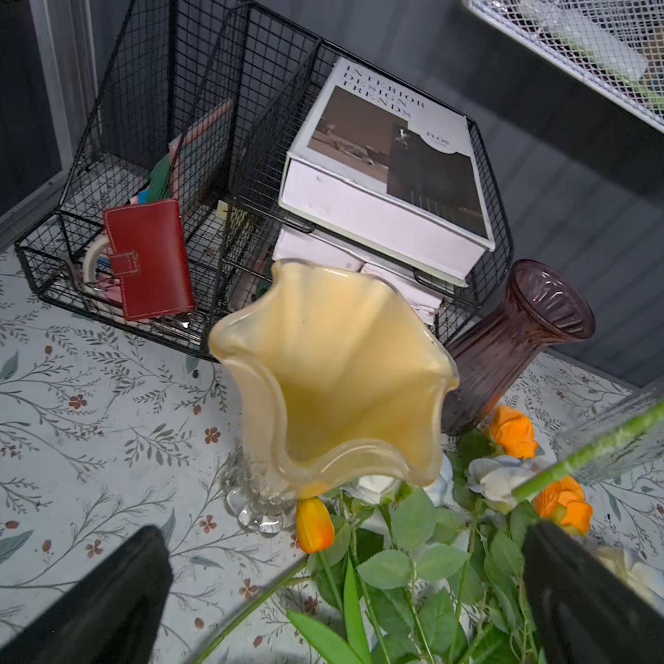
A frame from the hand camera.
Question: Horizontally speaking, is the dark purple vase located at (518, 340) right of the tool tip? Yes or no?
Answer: Yes

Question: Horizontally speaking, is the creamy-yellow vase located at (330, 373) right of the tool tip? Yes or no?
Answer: No

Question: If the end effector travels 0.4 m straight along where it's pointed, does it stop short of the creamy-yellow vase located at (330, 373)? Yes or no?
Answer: No

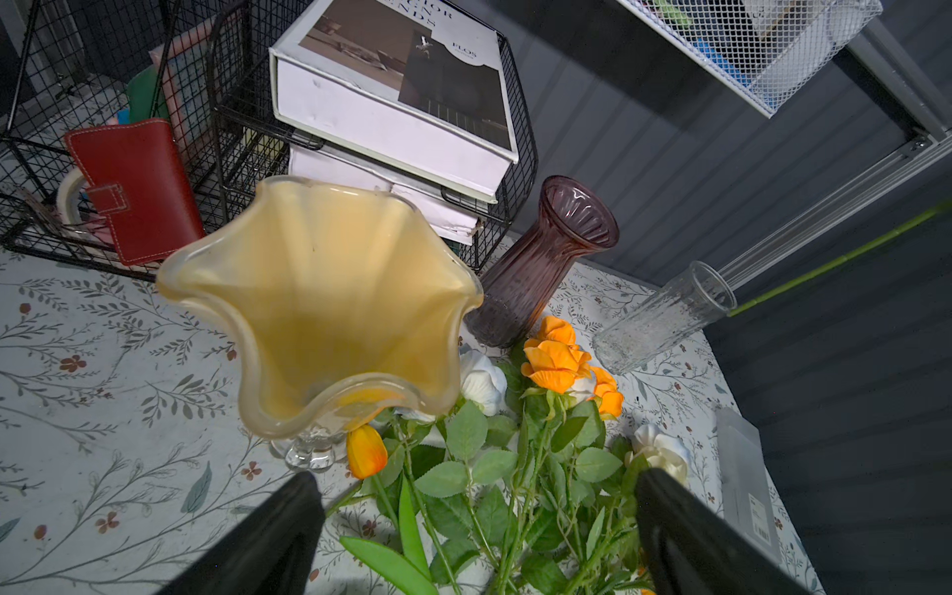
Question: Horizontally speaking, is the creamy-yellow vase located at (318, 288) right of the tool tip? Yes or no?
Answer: No

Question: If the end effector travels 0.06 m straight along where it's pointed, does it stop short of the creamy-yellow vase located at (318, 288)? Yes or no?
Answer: Yes

